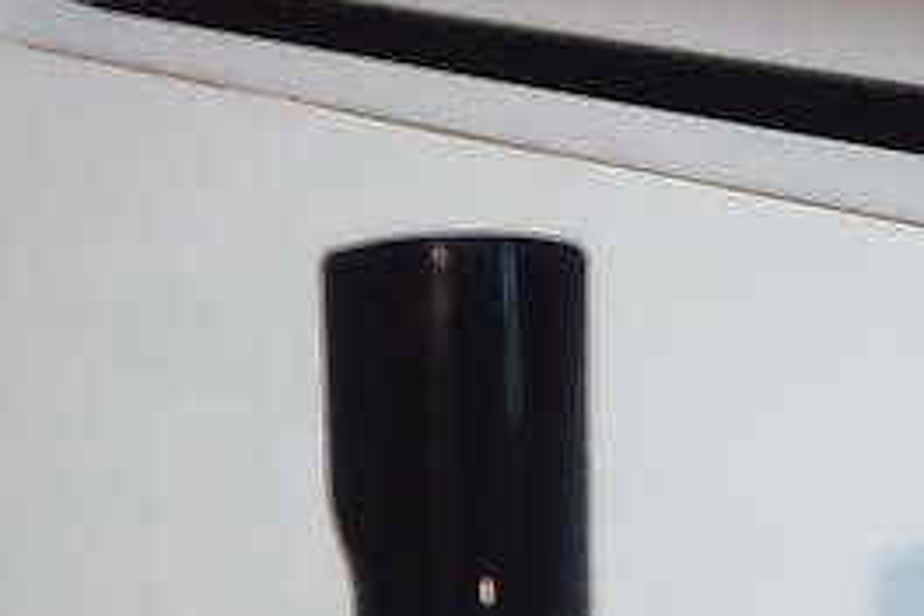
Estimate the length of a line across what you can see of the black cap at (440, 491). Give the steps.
True size ~ 1.6 cm
Edge pixels: (334, 494), (586, 489)
Apparent size = sqrt((586 - 334)**2 + (494 - 489)**2) = 252 px
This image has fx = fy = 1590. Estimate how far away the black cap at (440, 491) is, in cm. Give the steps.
Depth = focal length * true size / apparent size = 1590 * 1.6 / 252 = 10.1 cm
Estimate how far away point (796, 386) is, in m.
0.264
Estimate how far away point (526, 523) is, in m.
0.097
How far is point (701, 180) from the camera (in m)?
0.295
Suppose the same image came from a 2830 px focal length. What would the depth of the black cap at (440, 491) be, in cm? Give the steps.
Depth = focal length * true size / apparent size = 2830 * 1.6 / 252 = 18.0 cm
